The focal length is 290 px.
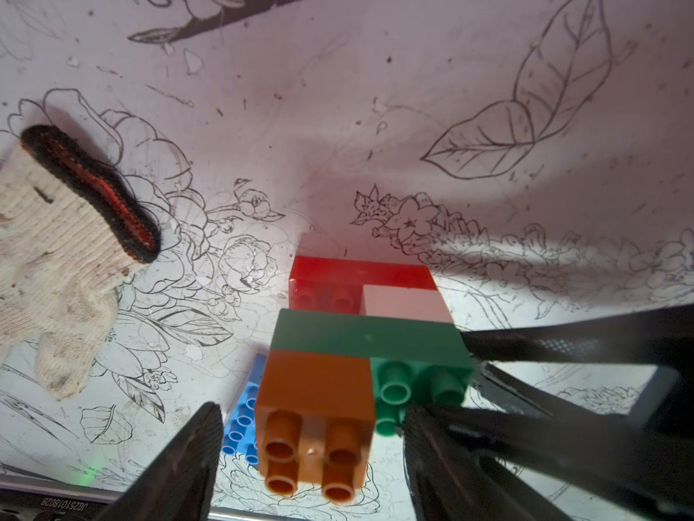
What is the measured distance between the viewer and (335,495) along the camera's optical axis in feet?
0.270

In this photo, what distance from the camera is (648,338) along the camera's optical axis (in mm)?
94

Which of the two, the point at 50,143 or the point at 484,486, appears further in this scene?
the point at 50,143

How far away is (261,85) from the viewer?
106 millimetres

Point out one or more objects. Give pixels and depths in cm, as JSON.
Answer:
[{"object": "red brick", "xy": [358, 275], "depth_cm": 13.1}, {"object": "white brick", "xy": [403, 303], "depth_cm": 11.5}, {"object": "knitted glove", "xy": [16, 253], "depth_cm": 12.5}, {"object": "brown brick", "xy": [314, 391], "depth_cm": 7.9}]

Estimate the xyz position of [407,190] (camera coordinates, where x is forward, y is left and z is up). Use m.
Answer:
(0.126, -0.024, 0.028)

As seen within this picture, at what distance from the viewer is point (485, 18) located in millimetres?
100

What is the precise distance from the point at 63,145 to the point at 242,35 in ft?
0.270

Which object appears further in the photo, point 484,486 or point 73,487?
point 73,487

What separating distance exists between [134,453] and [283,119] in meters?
0.273

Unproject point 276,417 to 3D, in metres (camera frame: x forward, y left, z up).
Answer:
(0.074, 0.018, -0.038)

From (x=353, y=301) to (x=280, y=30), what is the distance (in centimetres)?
9.8

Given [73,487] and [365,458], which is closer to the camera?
[365,458]

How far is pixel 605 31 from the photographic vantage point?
103mm

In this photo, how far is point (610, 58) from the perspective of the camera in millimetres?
106

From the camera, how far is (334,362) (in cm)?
8.8

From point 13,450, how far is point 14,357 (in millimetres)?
133

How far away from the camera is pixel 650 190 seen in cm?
12.8
